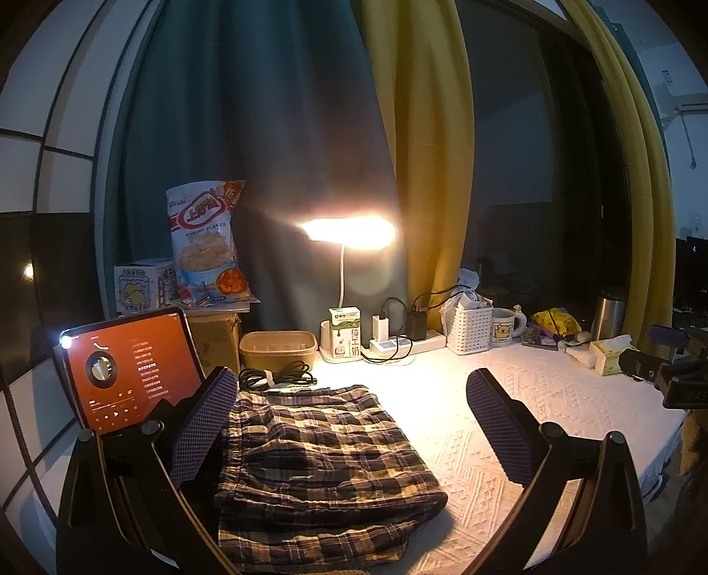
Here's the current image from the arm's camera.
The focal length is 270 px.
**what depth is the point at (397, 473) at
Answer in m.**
0.251 m.

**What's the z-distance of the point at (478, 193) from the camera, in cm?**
78.8 cm.

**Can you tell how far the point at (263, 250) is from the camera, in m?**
0.569 m.

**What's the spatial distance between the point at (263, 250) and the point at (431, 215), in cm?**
38.5 cm.

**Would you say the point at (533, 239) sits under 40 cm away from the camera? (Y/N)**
N.

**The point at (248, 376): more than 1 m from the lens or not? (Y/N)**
N.

